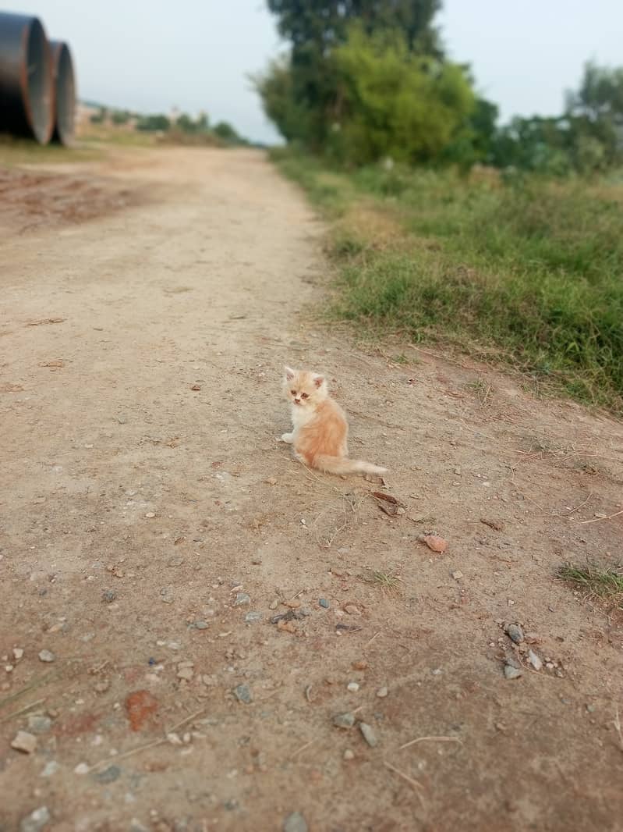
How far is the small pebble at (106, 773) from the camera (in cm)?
59.3
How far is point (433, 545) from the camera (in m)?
0.984
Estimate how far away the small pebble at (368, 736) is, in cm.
66.3
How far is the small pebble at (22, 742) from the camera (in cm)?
61.2
